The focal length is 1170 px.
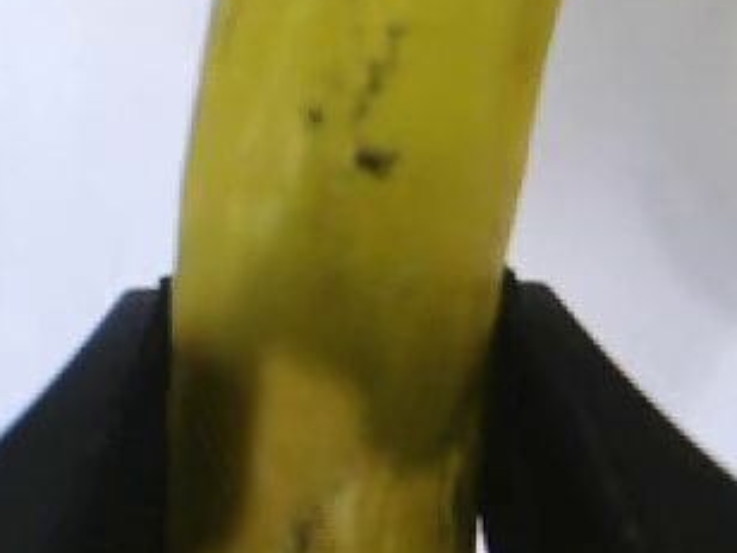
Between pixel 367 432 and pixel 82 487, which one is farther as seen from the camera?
pixel 367 432

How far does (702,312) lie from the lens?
183 millimetres

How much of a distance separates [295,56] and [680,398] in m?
0.115

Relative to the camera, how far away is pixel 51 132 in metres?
0.183

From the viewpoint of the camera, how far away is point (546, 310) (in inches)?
4.38

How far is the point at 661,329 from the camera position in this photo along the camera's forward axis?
7.27 inches

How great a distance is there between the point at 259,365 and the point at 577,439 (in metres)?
0.028

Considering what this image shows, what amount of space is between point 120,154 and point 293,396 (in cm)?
9.1

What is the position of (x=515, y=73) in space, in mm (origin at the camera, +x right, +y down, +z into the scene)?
(12, -17, 96)

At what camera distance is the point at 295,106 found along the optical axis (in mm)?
95

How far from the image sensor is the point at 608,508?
0.081 metres

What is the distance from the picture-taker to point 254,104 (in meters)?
0.097

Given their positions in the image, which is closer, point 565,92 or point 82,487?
point 82,487

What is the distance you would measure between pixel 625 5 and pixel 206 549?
0.099m

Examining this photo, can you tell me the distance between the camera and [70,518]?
8.0cm

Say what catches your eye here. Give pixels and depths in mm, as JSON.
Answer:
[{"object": "banana", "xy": [360, 137], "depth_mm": 95}]

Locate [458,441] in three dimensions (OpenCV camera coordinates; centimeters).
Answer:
(0.8, 1.4, 10.6)
